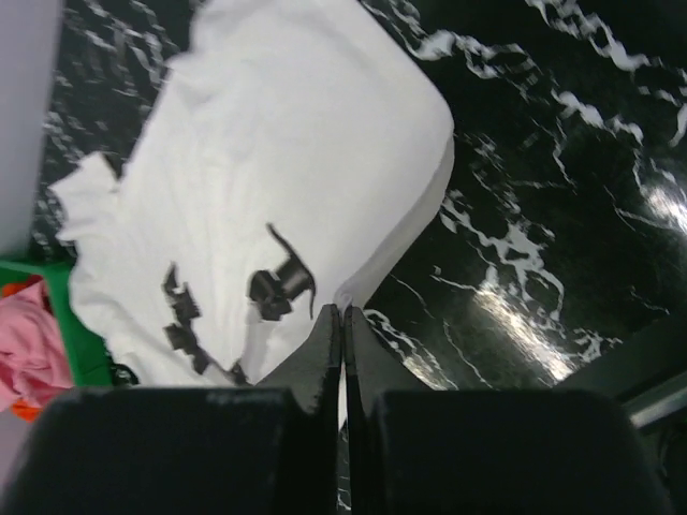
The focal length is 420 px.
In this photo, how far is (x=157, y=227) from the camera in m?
0.542

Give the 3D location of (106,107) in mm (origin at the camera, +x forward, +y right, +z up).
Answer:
(540, -313, 200)

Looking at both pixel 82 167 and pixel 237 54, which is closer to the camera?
pixel 237 54

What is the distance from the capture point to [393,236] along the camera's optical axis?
352mm

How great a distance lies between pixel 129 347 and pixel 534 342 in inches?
23.94

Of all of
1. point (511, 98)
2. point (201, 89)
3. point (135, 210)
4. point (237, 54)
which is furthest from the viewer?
point (135, 210)

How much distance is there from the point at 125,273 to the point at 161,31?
339mm

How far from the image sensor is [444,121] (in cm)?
30.6

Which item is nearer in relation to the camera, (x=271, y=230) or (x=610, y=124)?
(x=610, y=124)

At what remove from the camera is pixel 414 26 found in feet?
0.988

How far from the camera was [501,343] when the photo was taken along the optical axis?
0.326 metres

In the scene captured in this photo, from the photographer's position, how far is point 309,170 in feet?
1.254

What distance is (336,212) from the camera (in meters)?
0.376

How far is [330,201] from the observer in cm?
37.8

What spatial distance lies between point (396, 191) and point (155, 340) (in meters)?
0.462

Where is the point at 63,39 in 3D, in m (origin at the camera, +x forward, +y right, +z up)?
(0.553, -0.378, 0.297)

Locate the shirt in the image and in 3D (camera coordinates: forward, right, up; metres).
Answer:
(290, 150), at (0.389, -0.053, 0.103)

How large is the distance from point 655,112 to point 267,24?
30.7 centimetres
